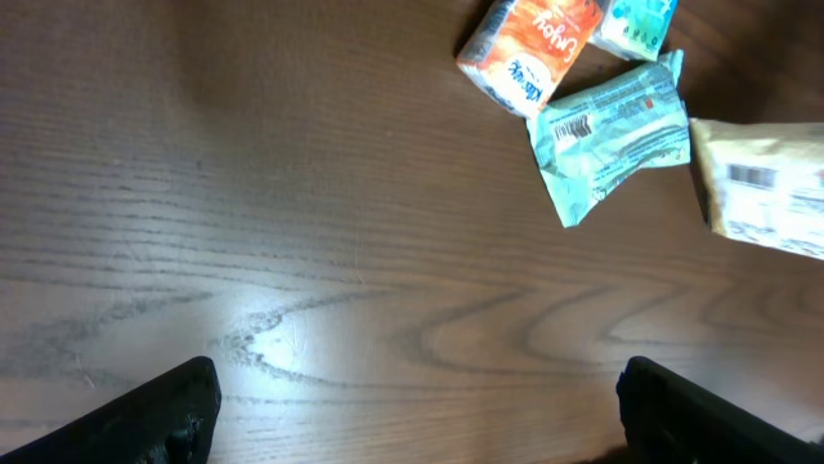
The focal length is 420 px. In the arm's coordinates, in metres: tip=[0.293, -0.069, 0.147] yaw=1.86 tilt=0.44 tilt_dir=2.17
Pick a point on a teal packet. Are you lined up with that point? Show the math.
Teal packet: at (610, 130)
Spot straight below the gripper: (297, 209)
Offset right in the image ≈ 0.189 m
Offset up in the image ≈ 0.041 m
Image right, in the arm's axes = (cos(yaw), sin(yaw)) = (cos(1.86), sin(1.86)) = (-0.285, 0.958)
Image up, in the arm's axes = (-sin(yaw), cos(yaw)) = (-0.958, -0.285)
Move = offset right × image right + offset up × image up = 0.189 × (-0.285, 0.958) + 0.041 × (-0.958, -0.285) = (-0.093, 0.169) m
Goal = tip + move = (0.293, -0.069) + (-0.093, 0.169) = (0.200, 0.100) m
Length of the move = √((-0.093)² + 0.169²) = 0.193 m
Lined up (within 0.02 m)? 0.193 ≥ 0.02, so no
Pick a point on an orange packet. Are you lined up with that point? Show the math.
Orange packet: at (519, 53)
Spot straight below the gripper: (297, 209)
Offset right in the image ≈ 0.114 m
Offset up in the image ≈ 0.083 m
Image right, in the arm's axes = (cos(yaw), sin(yaw)) = (cos(1.86), sin(1.86)) = (-0.285, 0.958)
Image up, in the arm's axes = (-sin(yaw), cos(yaw)) = (-0.958, -0.285)
Move = offset right × image right + offset up × image up = 0.114 × (-0.285, 0.958) + 0.083 × (-0.958, -0.285) = (-0.112, 0.086) m
Goal = tip + move = (0.293, -0.069) + (-0.112, 0.086) = (0.181, 0.017) m
Length of the move = √((-0.112)² + 0.086²) = 0.141 m
Lined up (within 0.02 m)? 0.141 ≥ 0.02, so no
